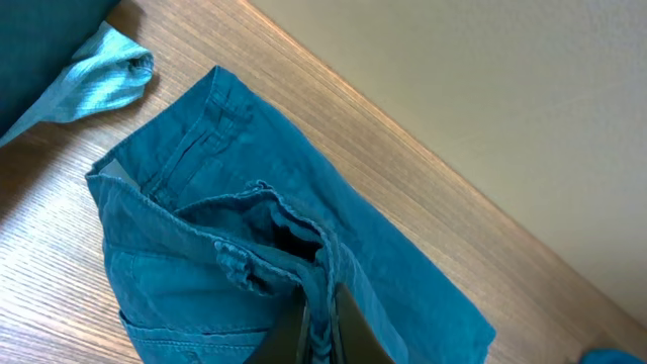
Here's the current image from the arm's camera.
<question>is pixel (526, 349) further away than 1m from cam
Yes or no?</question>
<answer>no</answer>
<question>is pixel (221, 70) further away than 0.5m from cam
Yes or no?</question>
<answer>no</answer>
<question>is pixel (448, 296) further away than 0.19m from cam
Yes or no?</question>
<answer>yes</answer>
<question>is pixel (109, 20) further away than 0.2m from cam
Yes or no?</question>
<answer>yes</answer>
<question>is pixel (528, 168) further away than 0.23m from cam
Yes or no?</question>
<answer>yes</answer>
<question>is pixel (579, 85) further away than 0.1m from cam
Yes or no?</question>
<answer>yes</answer>
